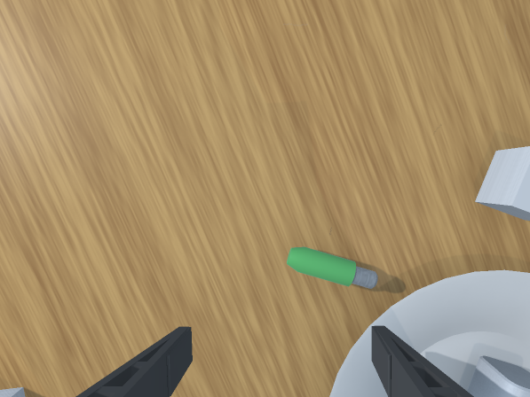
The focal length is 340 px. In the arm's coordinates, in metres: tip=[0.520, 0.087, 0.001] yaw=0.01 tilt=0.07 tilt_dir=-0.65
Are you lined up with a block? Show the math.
Block: pixel (526, 184)
Going straight down, the gripper lands at: (279, 281)
Offset right in the picture: about 0.118 m
Offset up in the picture: about 0.054 m
Picture right, in the arm's axes = (cos(yaw), sin(yaw)) = (cos(0.01), sin(0.01)) = (1.000, 0.010)
Picture up, in the arm's axes = (-sin(yaw), cos(yaw)) = (-0.010, 1.000)
Move = offset right * picture right + offset up * picture up = 0.118 * (1.000, 0.010) + 0.054 * (-0.010, 1.000) = (0.117, 0.055) m
Goal = tip + move = (0.520, 0.087) + (0.117, 0.055) = (0.637, 0.142) m
Distance to move = sqrt(0.117^2 + 0.055^2) = 0.129 m
Lined up (within 0.02 m)? 0.129 >= 0.02, so no
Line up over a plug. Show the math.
Plug: pixel (330, 268)
Going straight down, the gripper lands at: (279, 281)
Offset right in the picture: about 0.027 m
Offset up in the picture: about 0.012 m
Picture right, in the arm's axes = (cos(yaw), sin(yaw)) = (cos(0.01), sin(0.01)) = (1.000, 0.010)
Picture up, in the arm's axes = (-sin(yaw), cos(yaw)) = (-0.010, 1.000)
Move = offset right * picture right + offset up * picture up = 0.027 * (1.000, 0.010) + 0.012 * (-0.010, 1.000) = (0.027, 0.012) m
Goal = tip + move = (0.520, 0.087) + (0.027, 0.012) = (0.547, 0.099) m
Distance to move = sqrt(0.027^2 + 0.012^2) = 0.030 m
Lined up to begin with (within 0.02 m)? 0.030 >= 0.02, so no
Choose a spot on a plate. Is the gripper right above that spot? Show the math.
Plate: pixel (459, 338)
Going straight down, the gripper lands at: (279, 281)
Offset right in the picture: about 0.103 m
Offset up in the picture: about -0.034 m
Picture right, in the arm's axes = (cos(yaw), sin(yaw)) = (cos(0.01), sin(0.01)) = (1.000, 0.010)
Picture up, in the arm's axes = (-sin(yaw), cos(yaw)) = (-0.010, 1.000)
Move = offset right * picture right + offset up * picture up = 0.103 * (1.000, 0.010) + (-0.034) * (-0.010, 1.000) = (0.103, -0.033) m
Goal = tip + move = (0.520, 0.087) + (0.103, -0.033) = (0.623, 0.054) m
Distance to move = sqrt(0.103^2 + (-0.033)^2) = 0.108 m
Lined up (within 0.02 m)? 0.108 >= 0.02, so no
